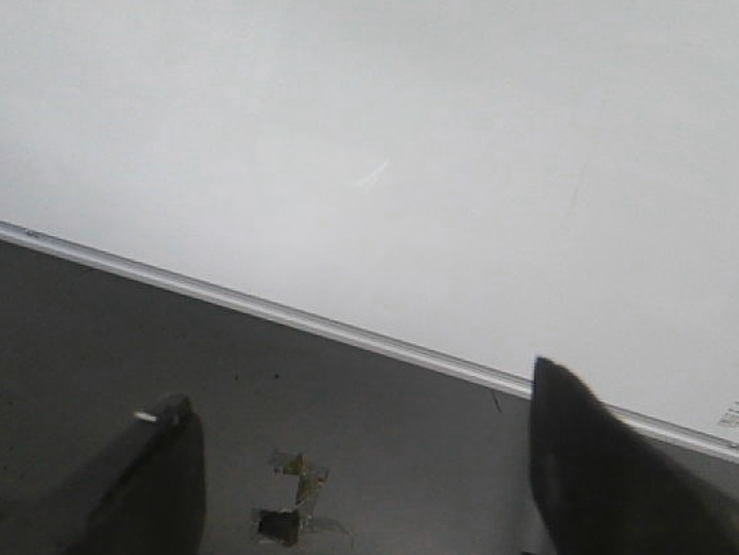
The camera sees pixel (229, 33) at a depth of 0.36 m.
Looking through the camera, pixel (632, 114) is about 0.35 m away.
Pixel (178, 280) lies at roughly 0.49 m from the camera.
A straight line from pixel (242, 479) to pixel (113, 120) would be 0.81 m long.
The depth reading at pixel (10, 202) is 0.48 m.
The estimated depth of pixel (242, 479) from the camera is 1.11 m.
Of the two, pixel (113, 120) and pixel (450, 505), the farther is pixel (450, 505).
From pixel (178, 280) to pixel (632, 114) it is 0.33 m.
